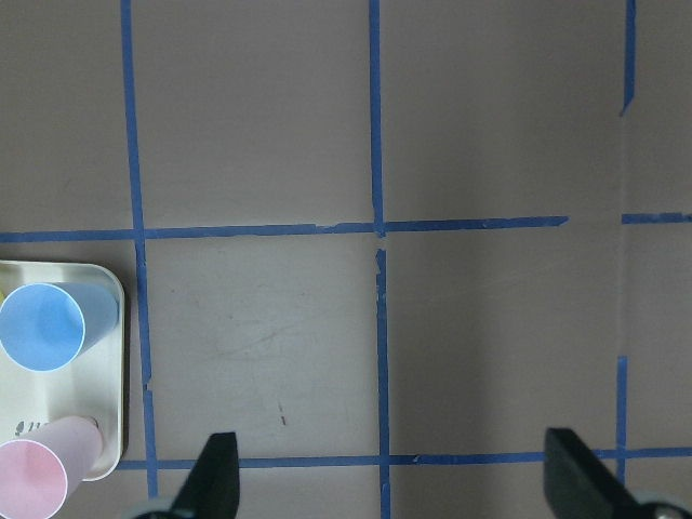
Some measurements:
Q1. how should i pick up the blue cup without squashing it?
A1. grip it gently around the sides

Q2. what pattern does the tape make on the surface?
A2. a grid of blue lines, with some gaps

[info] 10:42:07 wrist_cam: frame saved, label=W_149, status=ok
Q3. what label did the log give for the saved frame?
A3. W_149

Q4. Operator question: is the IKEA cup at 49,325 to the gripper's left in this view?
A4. Yes.

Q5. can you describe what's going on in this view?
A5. a gripper's dark fingers poke in at the bottom, over a brownish-grey surface marked out with blue tape. on the left there's a pale tray with a blue cup and a pink cup lying on their sides. most of the rest of the surface is empty.

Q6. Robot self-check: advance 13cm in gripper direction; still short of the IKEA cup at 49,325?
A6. Yes.

